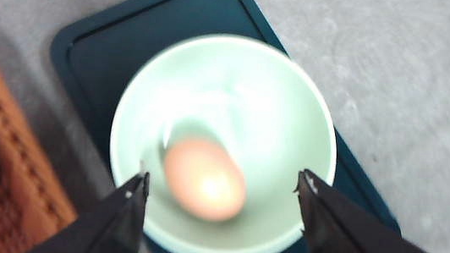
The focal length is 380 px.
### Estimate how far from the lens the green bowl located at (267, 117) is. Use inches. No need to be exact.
11 inches.

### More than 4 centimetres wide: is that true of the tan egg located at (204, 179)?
Yes.

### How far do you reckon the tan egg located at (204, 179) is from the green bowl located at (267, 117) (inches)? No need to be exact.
Around 3 inches.

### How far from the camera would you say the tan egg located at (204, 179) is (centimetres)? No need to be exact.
Roughly 25 centimetres from the viewpoint.

